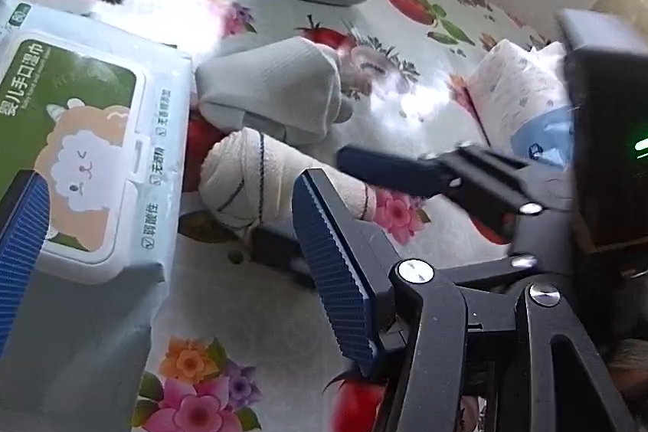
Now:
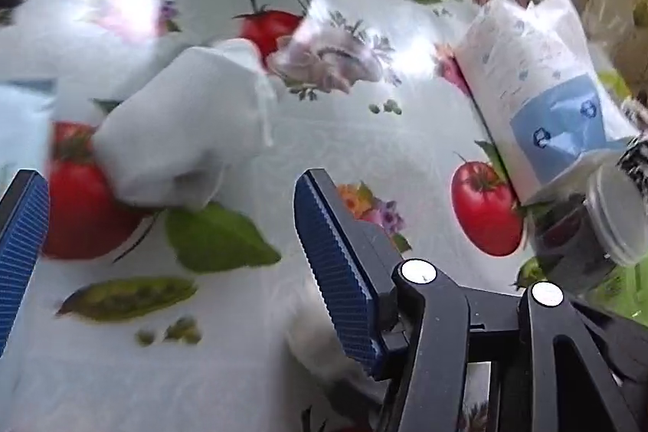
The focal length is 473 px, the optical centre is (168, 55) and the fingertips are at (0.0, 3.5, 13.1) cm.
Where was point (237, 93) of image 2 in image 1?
[316, 77]
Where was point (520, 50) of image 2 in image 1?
[522, 81]
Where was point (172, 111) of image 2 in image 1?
[269, 82]
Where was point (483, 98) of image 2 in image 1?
[488, 120]
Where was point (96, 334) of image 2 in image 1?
[196, 250]
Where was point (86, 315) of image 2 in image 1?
[189, 235]
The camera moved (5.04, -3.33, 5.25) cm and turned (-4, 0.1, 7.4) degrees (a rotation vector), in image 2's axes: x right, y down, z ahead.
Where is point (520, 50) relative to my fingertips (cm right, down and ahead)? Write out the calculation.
Match in image 1: (522, 81)
Lens distortion: too large to triangulate
Depth: about 25.2 cm
Right of the camera: about 23.5 cm
Down from the camera: about -0.4 cm
Offset = (right, down, depth) - fingertips = (23.5, -0.4, 25.2) - (0.0, 3.5, 13.1) = (23.5, -3.9, 12.1) cm
Between the fingers? no
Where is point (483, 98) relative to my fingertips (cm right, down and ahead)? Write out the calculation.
Match in image 1: (488, 120)
Lens distortion: significant, but it mostly cancels in the depth
With the camera's turn undone = (488, 120) rotated by (4, -0.1, -7.4) degrees = (489, 45)
Disparity in y = 45 - 98 = -53 px
Pixels from centre = 45 - 55 = -10 px
Depth = (focal length * move down - pixels from centre * move ahead) / disparity = (473 * (-3.33) - (-10) * 5.25) / (-53) = (-1575.09 - (-52.5)) / (-53) = -1522.59 / (-53) = 28.7 cm
Right of the camera: about 22.8 cm
Down from the camera: about 3.1 cm
Offset = (right, down, depth) - fingertips = (22.8, 3.1, 28.7) - (0.0, 3.5, 13.1) = (22.8, -0.4, 15.6) cm
Between the fingers? no
